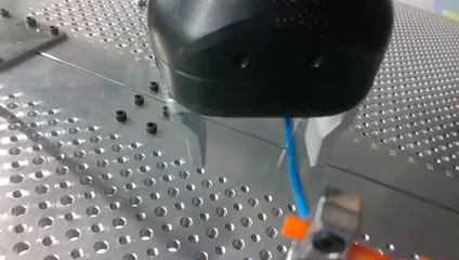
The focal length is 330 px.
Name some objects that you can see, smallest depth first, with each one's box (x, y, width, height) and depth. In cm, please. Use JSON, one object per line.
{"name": "black bolt", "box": [115, 110, 12, 12], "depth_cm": 29.8}
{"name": "black bolt", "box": [146, 122, 11, 12], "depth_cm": 30.1}
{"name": "black bolt", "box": [133, 94, 11, 12], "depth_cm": 32.0}
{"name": "black bolt", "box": [149, 81, 10, 12], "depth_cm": 34.4}
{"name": "gray metal plate", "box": [0, 20, 66, 49], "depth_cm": 35.1}
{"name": "black bolt", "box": [49, 26, 9, 10], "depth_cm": 37.6}
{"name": "black bolt", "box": [25, 16, 12, 11], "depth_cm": 37.8}

